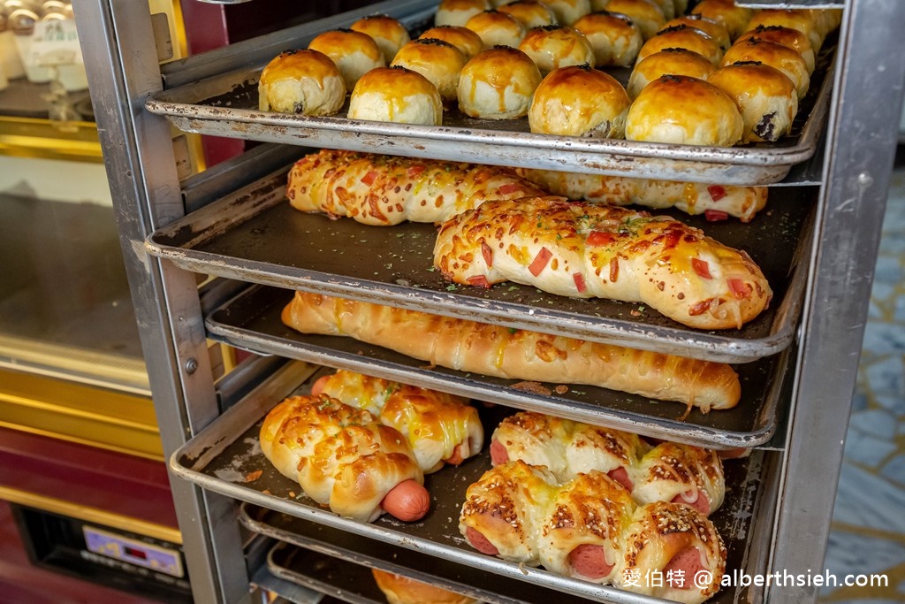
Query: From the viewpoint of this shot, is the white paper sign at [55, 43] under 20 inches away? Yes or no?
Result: No.
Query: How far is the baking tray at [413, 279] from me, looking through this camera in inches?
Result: 31.5 inches.
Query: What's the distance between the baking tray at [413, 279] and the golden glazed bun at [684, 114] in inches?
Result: 8.0 inches.
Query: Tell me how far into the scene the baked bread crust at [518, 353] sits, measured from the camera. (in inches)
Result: 32.0 inches.
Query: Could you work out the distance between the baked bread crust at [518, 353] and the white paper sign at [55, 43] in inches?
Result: 18.6 inches.
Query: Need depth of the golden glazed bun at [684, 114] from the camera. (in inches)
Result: 28.4 inches.
